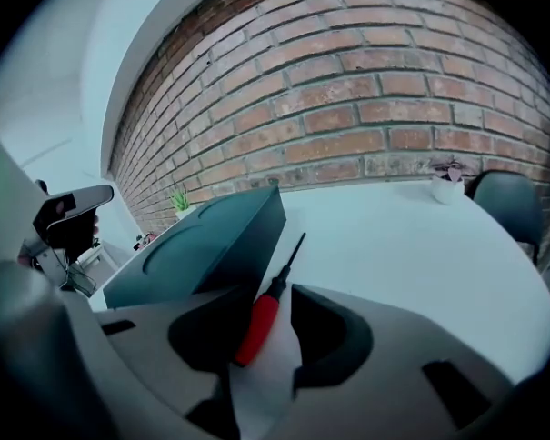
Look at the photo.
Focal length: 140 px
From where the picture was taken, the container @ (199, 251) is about 11.0cm away.
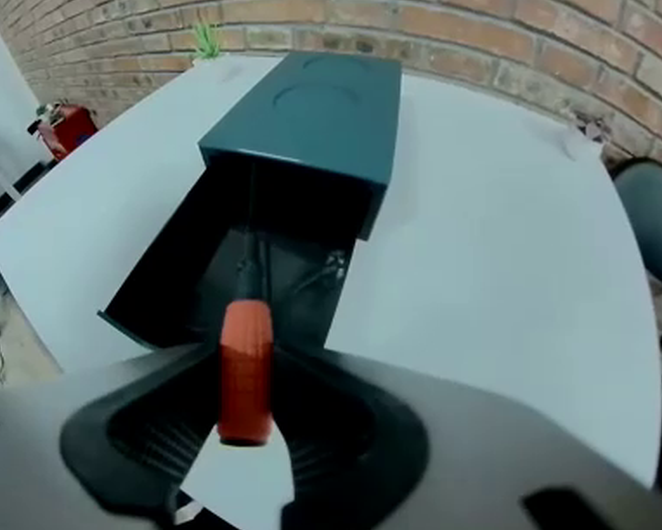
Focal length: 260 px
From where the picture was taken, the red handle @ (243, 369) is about 9.9cm away.
